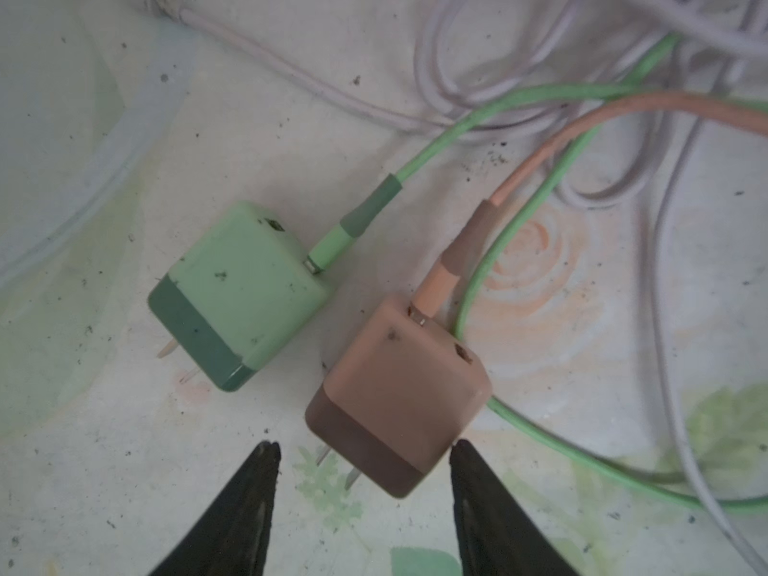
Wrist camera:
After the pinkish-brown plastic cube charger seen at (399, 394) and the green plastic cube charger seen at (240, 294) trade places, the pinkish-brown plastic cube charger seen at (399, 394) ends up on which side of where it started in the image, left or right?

left

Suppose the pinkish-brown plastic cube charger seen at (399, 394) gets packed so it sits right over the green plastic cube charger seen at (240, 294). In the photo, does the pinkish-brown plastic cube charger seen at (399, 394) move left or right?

left

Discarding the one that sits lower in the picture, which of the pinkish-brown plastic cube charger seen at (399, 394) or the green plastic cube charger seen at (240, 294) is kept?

the green plastic cube charger

